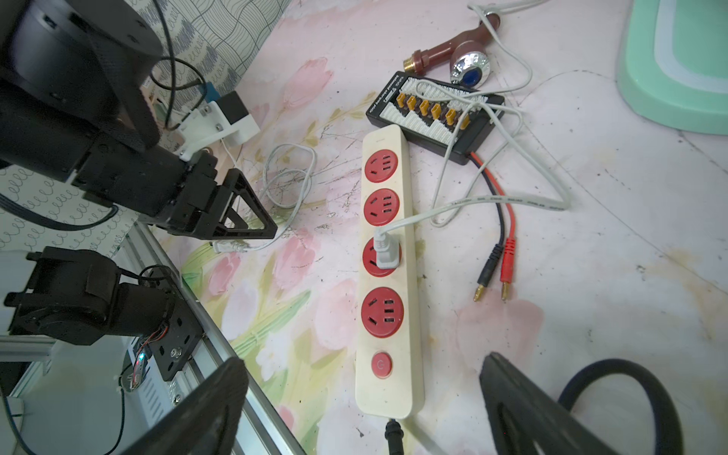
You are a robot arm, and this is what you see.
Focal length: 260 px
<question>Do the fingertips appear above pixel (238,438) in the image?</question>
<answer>yes</answer>
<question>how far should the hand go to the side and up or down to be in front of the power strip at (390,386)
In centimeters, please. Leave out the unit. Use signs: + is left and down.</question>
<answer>-2.1, 9.5</answer>
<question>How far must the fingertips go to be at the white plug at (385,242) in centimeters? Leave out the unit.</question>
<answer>11.2</answer>
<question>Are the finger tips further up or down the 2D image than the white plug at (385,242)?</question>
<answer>down</answer>
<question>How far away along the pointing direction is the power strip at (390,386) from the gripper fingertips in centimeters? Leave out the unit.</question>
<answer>5.4</answer>
